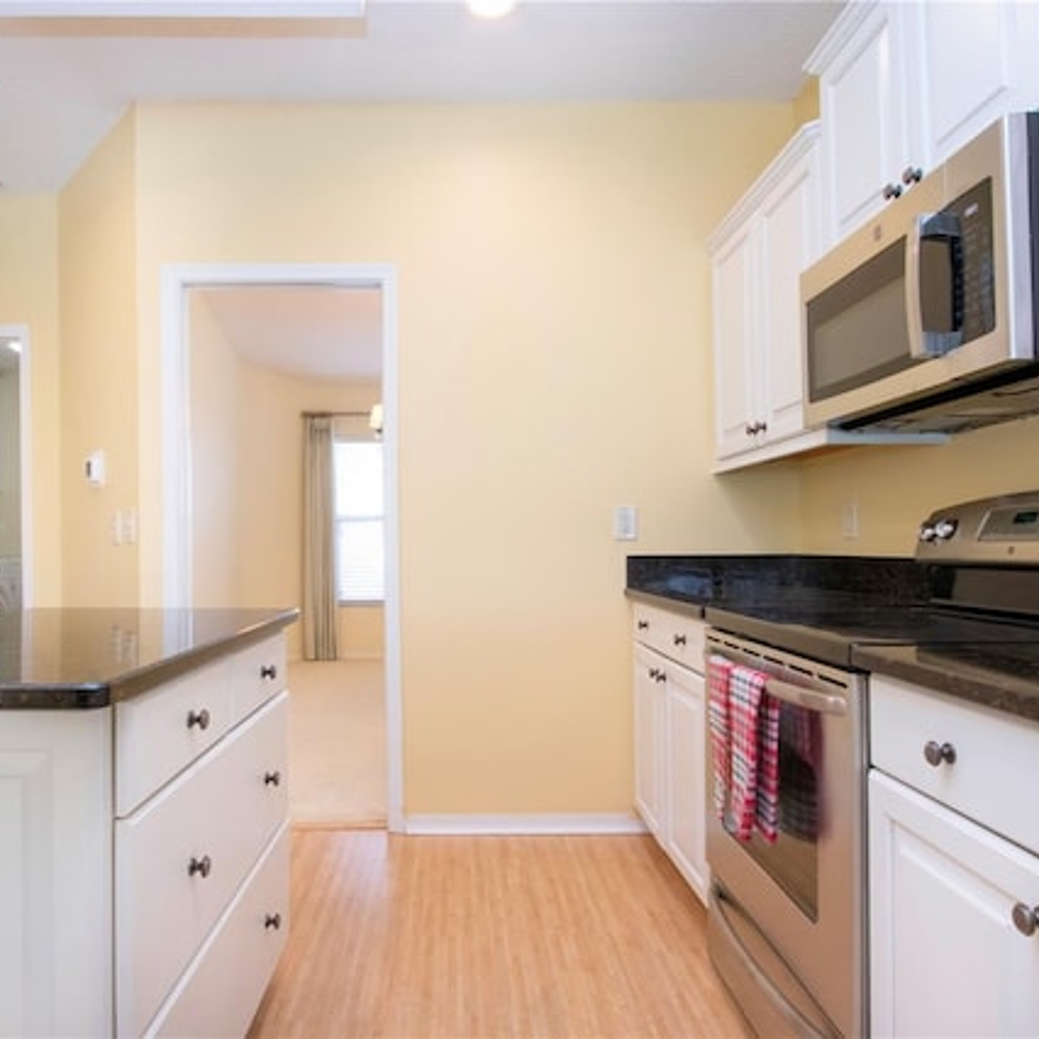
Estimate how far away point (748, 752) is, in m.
1.510
